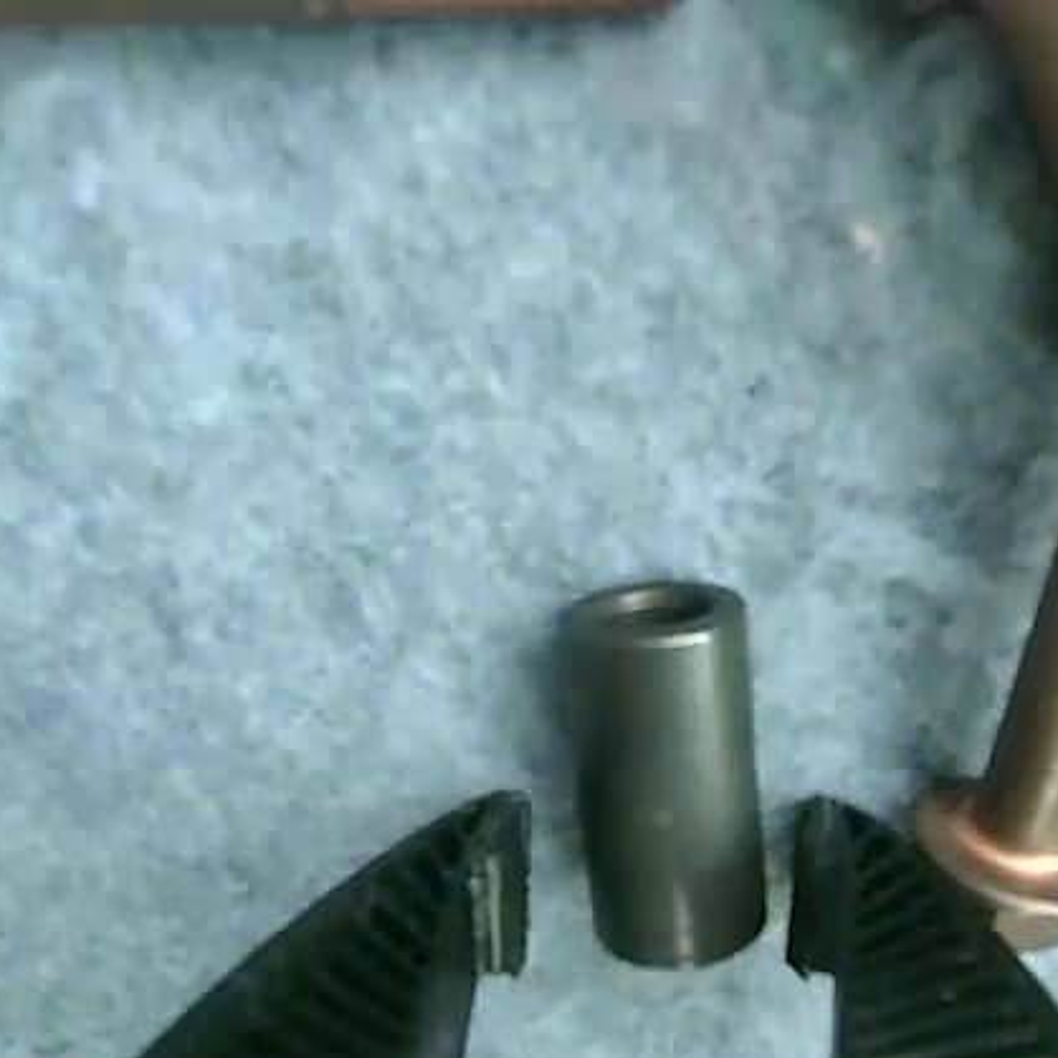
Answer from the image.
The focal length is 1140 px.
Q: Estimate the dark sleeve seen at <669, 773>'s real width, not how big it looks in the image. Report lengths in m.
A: 0.018 meters
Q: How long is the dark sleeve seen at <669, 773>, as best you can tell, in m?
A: 0.038 meters
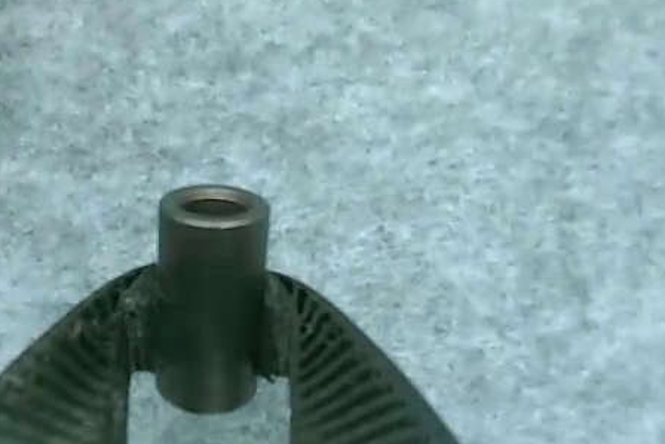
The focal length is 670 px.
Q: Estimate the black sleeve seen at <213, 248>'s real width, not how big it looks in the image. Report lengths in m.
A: 0.017 meters
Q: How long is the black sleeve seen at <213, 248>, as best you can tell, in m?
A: 0.039 meters
